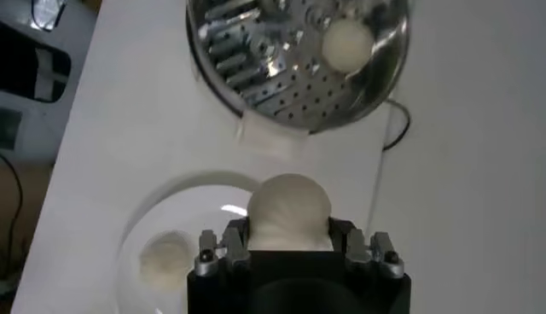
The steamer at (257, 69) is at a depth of 39.2 cm.
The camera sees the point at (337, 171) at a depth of 59.4 cm.
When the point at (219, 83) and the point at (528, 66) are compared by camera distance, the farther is the point at (528, 66).
